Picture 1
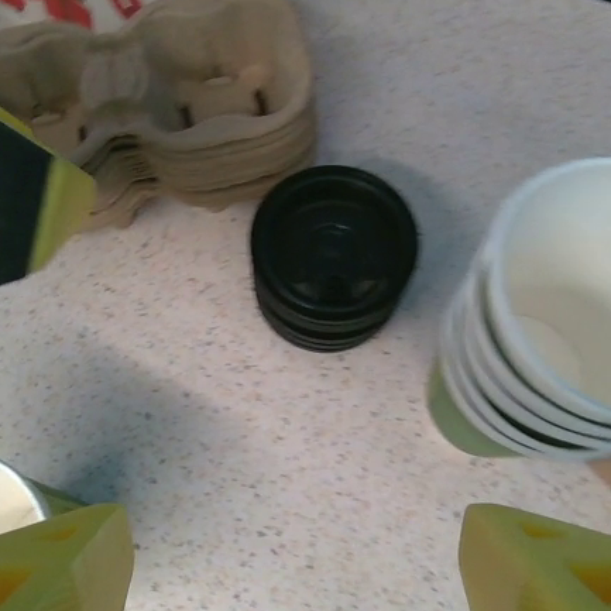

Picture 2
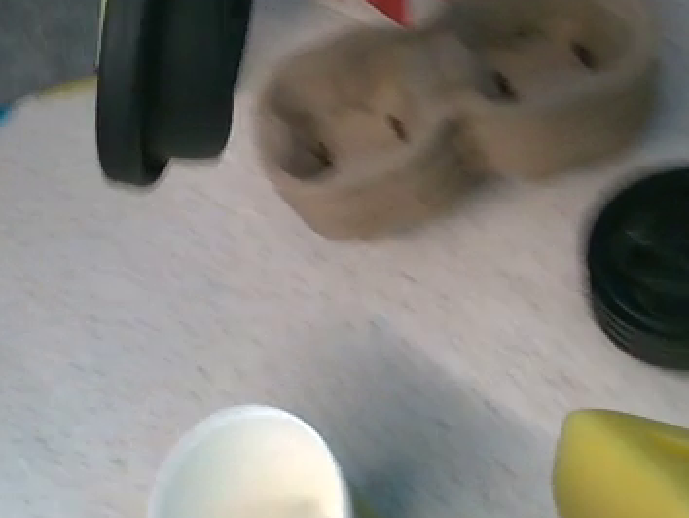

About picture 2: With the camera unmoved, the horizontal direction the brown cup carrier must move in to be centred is left.
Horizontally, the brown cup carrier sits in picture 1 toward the left.
